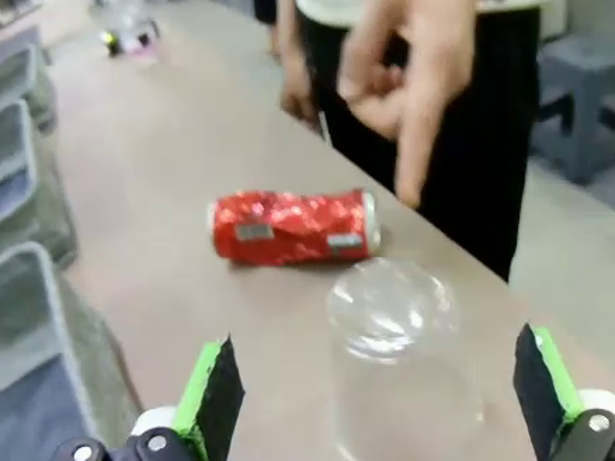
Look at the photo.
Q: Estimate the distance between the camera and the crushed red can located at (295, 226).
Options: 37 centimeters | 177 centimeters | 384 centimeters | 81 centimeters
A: 37 centimeters
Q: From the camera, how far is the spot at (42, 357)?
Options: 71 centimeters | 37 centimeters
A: 37 centimeters
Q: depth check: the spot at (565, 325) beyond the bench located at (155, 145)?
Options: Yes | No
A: Yes
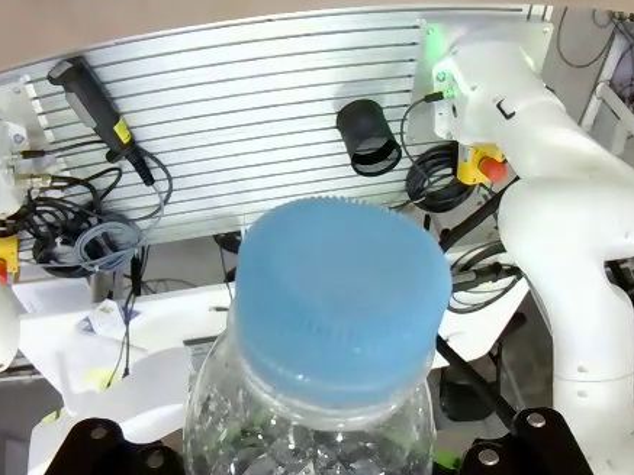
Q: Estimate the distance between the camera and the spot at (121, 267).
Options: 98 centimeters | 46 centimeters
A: 98 centimeters
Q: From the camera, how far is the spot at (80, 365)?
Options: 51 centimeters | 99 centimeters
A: 99 centimeters
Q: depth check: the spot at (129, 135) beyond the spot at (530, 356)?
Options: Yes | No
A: No
